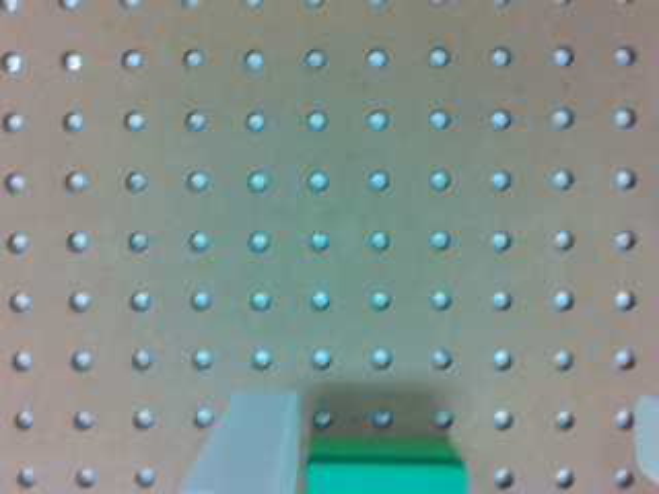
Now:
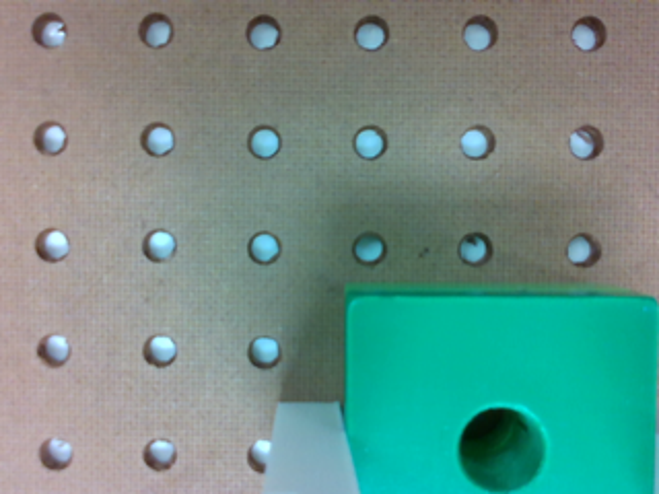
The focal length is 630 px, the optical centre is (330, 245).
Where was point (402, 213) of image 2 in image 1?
[341, 399]
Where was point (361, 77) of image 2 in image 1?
[317, 323]
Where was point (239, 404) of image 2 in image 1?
out of view
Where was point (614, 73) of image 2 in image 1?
[457, 321]
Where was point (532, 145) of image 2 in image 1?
[412, 361]
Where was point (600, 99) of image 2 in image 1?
[449, 336]
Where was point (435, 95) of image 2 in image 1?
[358, 333]
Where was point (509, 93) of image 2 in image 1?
[399, 332]
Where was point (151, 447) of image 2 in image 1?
out of view
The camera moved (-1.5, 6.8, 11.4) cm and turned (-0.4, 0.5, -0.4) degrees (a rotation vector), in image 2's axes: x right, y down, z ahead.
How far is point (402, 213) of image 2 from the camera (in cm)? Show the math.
Match in image 1: (341, 399)
Lens distortion: small
Corrected for the turn = (341, 399) rotated by (0.4, -0.5, 0.4) degrees = (334, 394)
Parallax in y = 394 − 213 = 181 px
Pixels from centre = 394 − 245 = 149 px
Depth = (focal length × move down − pixels from centre × move ahead) / parallax = (630 × 6.8 − 149 × 11.4) / 181 = (4284 − 1698.6) / 181 = 2585.4 / 181 = 14.3 cm
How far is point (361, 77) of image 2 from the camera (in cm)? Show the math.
Match in image 1: (317, 323)
Lens distortion: small
Corrected for the turn = (317, 323) rotated by (0.4, -0.5, 0.4) degrees = (311, 318)
Parallax in y = 318 − 77 = 241 px
Pixels from centre = 318 − 245 = 73 px
Depth = (focal length × move down − pixels from centre × move ahead) / parallax = (630 × 6.8 − 73 × 11.4) / 241 = (4284 − 832.2) / 241 = 3451.8 / 241 = 14.3 cm
